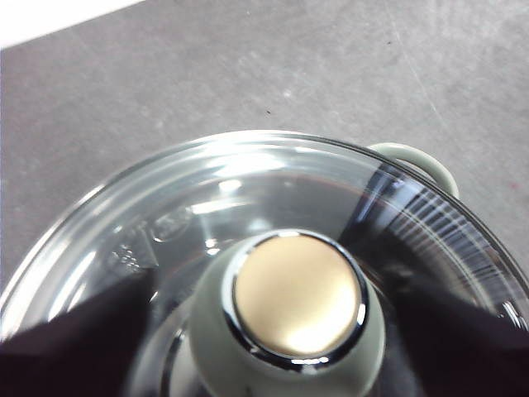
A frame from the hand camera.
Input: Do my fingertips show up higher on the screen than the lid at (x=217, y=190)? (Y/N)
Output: N
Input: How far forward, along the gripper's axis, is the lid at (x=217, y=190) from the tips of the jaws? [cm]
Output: 9.5
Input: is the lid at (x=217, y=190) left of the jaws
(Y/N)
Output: Y
